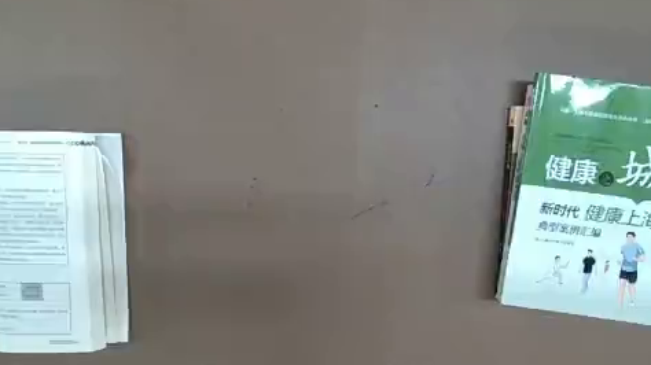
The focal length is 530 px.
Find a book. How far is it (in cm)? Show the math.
Position in the image: (15, 240)
Edges: (15, 132), (15, 351)
Apparent size = 351 - 132 = 219 px
True size: about 24.0 cm
Depth = focal length * true size / apparent size = 530 * 24.0 / 219 = 58.1 cm
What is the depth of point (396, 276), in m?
0.59
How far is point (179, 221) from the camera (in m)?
0.59
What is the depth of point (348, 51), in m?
0.57
